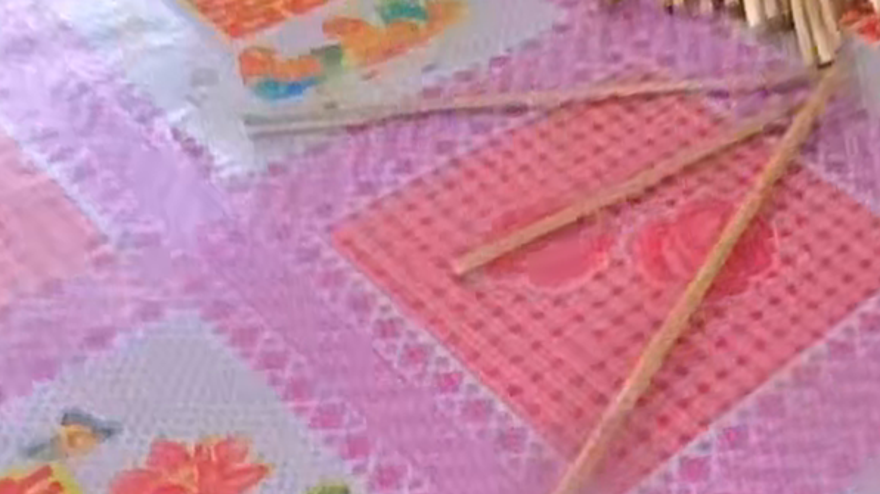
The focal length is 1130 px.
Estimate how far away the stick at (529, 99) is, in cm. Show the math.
Edge pixels: (246, 125), (812, 80)
Real size: about 37.8 cm
Size in pixels = sqrt((812 - 246)^2 + (125 - 80)^2) = 568 px
Distance from the camera = focal length * real size / size in pixels = 1130 * 37.8 / 568 = 75.2 cm
